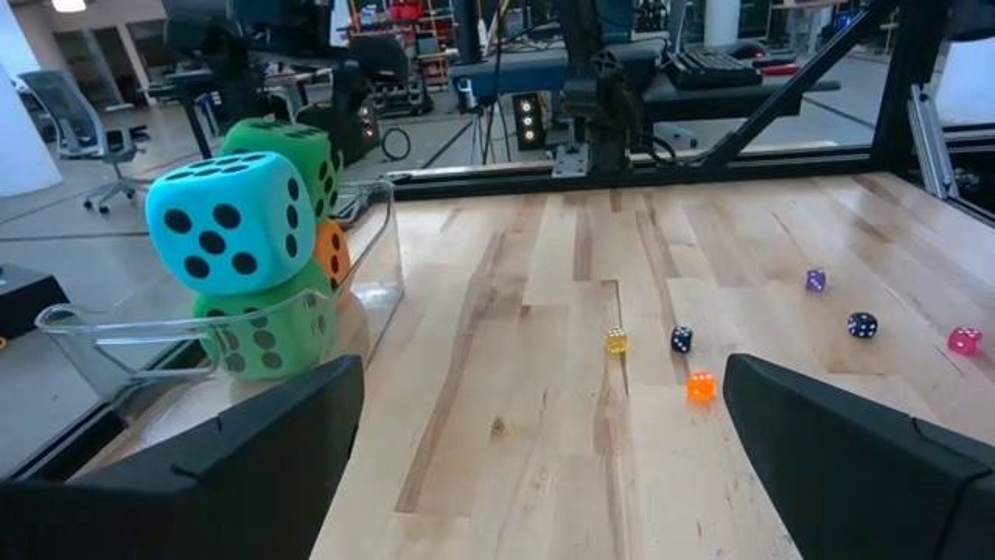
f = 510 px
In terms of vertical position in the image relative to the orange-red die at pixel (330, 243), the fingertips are further down.
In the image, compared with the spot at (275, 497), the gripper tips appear higher.
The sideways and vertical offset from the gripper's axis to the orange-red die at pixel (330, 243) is 0.17 m left and 0.07 m down.
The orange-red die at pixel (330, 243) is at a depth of 0.46 m.
